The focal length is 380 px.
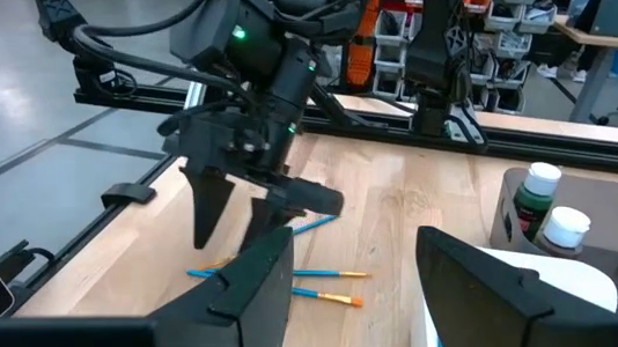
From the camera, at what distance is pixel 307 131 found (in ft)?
2.050

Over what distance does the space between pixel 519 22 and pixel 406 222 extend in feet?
6.050

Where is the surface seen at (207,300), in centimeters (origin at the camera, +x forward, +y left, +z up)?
(6.4, 1.7, -2.2)

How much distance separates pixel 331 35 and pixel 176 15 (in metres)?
0.125

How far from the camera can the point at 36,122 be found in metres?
2.452

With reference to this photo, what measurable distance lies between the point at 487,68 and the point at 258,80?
2056 millimetres

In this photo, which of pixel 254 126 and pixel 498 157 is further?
pixel 498 157

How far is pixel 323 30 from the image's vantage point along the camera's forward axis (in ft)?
1.014

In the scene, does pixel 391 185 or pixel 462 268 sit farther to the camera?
pixel 391 185

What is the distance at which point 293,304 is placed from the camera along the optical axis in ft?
1.106

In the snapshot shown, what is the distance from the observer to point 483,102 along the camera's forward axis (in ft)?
6.990

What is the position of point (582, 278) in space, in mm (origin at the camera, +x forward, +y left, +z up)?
(273, -206, -79)

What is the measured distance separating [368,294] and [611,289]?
18.7cm

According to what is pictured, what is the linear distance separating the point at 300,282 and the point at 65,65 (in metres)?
3.903

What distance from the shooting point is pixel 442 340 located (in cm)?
8.8

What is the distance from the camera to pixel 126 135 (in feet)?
7.638

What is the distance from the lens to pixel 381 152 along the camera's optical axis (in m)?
0.581

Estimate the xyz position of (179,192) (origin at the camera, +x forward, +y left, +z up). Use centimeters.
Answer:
(47.6, 16.3, -2.4)

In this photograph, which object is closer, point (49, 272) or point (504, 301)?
point (504, 301)

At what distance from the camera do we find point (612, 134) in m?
0.638

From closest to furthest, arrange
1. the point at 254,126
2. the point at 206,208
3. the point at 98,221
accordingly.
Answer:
the point at 254,126 → the point at 206,208 → the point at 98,221

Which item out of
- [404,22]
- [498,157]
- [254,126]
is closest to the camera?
[254,126]

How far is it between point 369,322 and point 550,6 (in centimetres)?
210.8
